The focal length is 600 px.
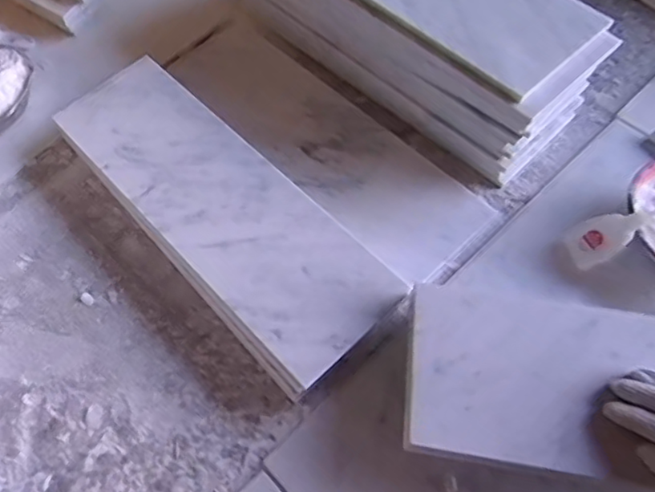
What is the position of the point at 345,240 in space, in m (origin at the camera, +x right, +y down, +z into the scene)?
(0.016, -0.007, 0.658)

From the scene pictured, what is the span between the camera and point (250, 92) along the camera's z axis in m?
0.813

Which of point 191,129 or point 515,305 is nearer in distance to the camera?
point 515,305

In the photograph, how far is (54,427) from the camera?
598 millimetres

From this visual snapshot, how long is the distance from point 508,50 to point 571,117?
7.87 inches

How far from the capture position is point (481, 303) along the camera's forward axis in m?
0.600

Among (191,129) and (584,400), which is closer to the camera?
(584,400)

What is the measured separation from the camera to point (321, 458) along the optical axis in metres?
0.601

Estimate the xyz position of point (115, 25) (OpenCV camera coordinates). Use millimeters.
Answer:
(-311, -323, 832)

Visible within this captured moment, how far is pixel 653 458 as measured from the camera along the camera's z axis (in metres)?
0.535

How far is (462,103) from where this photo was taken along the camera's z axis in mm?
689

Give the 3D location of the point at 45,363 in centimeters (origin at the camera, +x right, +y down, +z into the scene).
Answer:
(-31.0, 13.0, 62.6)

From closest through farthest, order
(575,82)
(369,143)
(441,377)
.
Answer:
(441,377), (575,82), (369,143)

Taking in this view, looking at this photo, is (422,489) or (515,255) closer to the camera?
(422,489)

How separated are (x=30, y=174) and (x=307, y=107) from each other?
0.376m

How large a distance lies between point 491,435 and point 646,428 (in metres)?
0.117

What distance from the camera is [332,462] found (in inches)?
23.58

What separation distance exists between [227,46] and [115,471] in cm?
56.4

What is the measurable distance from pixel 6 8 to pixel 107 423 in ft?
2.164

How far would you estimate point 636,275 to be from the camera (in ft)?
2.233

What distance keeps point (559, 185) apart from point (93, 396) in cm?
58.9

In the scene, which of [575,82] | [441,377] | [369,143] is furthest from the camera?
[369,143]

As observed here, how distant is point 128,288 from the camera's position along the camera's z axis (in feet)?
2.212
